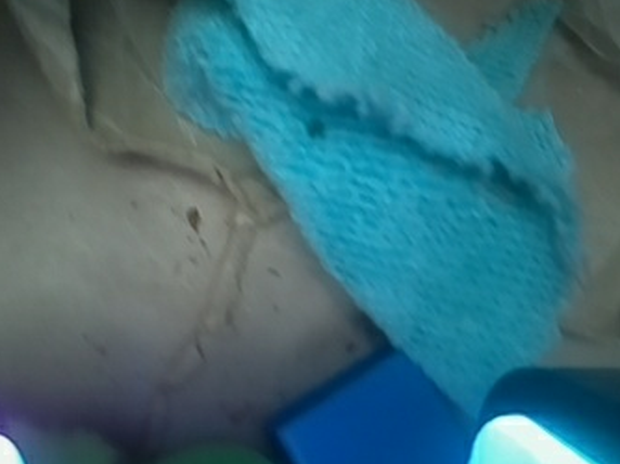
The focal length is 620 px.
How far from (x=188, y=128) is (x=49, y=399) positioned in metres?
0.059

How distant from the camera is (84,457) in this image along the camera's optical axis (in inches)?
3.65

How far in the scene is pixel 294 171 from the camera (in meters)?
0.102

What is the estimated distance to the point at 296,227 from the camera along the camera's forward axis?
0.129m

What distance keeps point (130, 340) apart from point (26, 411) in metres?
0.024

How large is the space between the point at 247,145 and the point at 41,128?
0.047 m

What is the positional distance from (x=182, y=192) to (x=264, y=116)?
3.5 cm

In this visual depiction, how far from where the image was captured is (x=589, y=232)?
0.139m

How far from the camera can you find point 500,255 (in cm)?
10.5

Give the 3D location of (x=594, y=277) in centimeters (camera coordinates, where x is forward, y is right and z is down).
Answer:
(13.8, 6.1, 1.0)

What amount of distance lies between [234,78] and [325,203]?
2.5cm

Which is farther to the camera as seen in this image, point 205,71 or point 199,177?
point 199,177

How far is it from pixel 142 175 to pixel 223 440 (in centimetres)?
5.6

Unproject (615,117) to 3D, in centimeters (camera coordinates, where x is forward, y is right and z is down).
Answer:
(14.6, 7.0, -2.6)

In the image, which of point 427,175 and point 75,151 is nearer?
point 427,175

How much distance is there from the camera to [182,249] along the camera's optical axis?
125mm

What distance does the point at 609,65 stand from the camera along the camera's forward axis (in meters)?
0.146

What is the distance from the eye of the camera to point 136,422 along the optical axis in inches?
4.64

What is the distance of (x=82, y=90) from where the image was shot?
102 mm

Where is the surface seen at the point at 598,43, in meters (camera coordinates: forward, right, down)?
(0.139, 0.064, -0.041)
